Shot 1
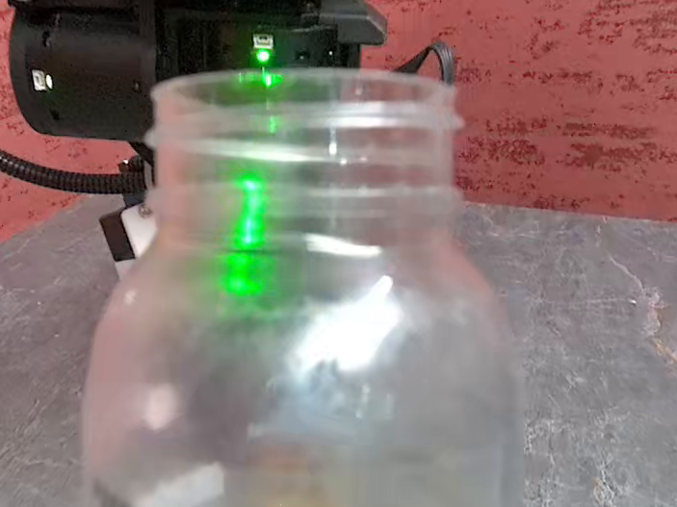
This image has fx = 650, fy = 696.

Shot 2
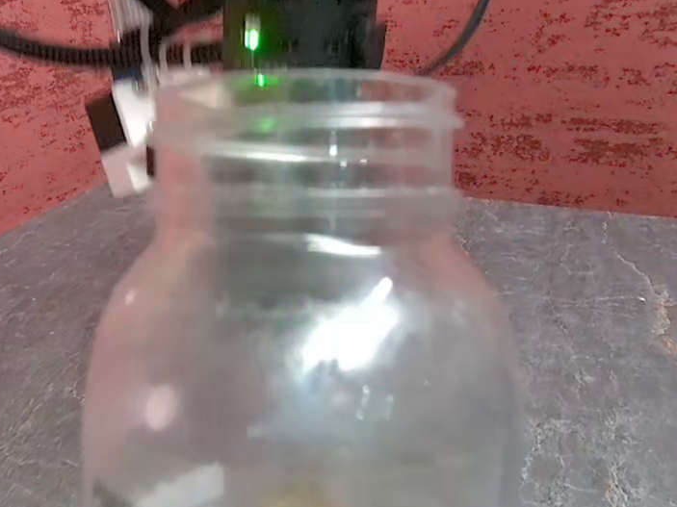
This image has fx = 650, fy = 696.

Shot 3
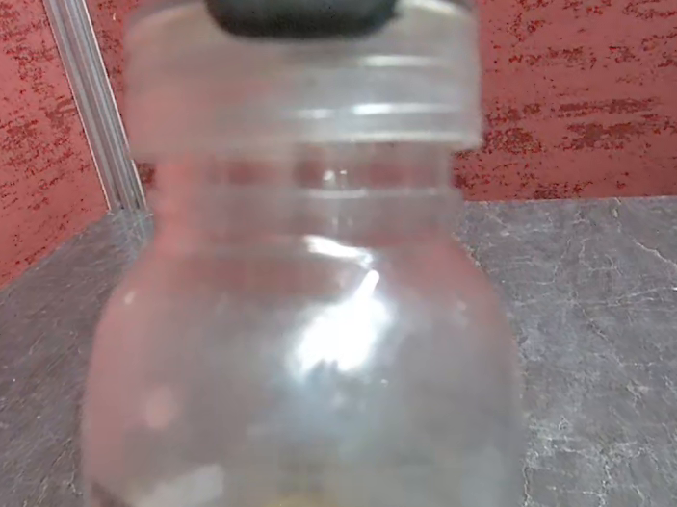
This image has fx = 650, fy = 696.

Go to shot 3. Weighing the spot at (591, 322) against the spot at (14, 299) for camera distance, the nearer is the spot at (591, 322).
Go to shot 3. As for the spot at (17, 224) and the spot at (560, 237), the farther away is the spot at (17, 224).
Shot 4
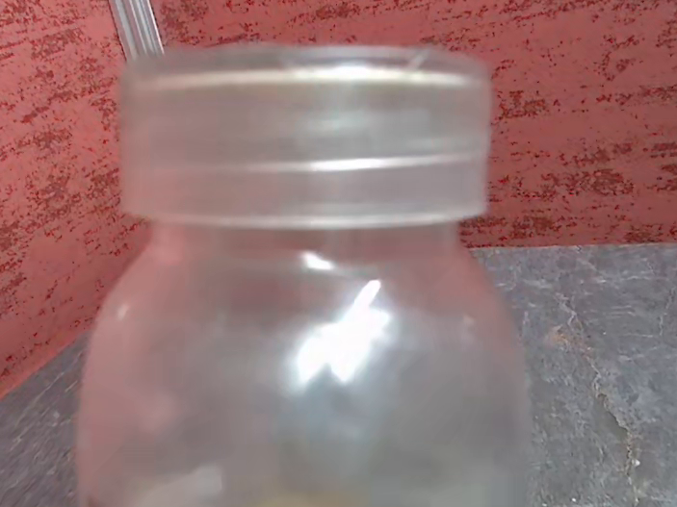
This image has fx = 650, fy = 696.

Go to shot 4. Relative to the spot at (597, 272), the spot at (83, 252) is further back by 14.7 centimeters.
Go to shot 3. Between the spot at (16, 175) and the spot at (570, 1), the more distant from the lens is the spot at (16, 175).
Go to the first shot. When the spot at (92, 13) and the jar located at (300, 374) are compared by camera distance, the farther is the spot at (92, 13).
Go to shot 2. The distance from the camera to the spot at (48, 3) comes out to 69.7 centimeters.
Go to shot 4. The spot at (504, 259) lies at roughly 58.8 centimeters from the camera.
